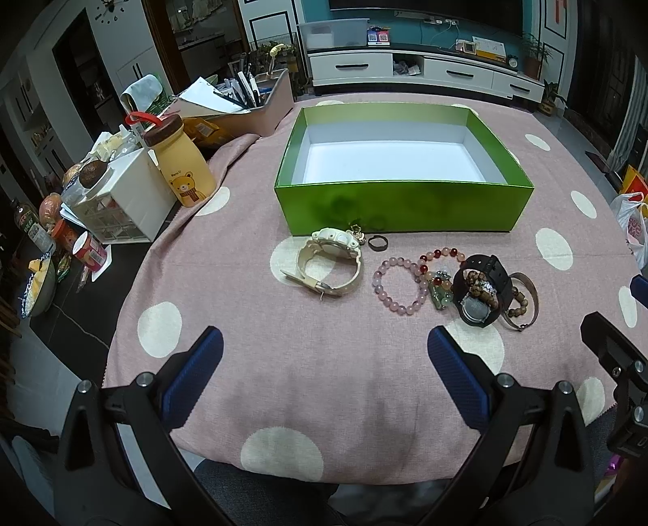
Please report the distance between the lens and the open green box @ (405, 211). (in m) Answer: Looks like 0.236 m.
Tell me which of the black watch @ (480, 289) and the yellow bear bottle @ (182, 166) is more distant from the lens. Answer: Farther: the yellow bear bottle
distance camera the cream watch @ (328, 263)
(in m) Answer: 0.257 m, roughly.
Judge whether the white drawer box @ (122, 202) lies more than 0.1 m away from the camera. Answer: yes
From the camera's point of view, how much farther is the pen holder @ (259, 105) than the surface at (205, 182) (m)? Answer: The pen holder @ (259, 105) sits 0.077 m further back.
For the log: distance between the white drawer box @ (122, 202) and the black watch @ (480, 289) (m)? Answer: It comes to 0.442 m.
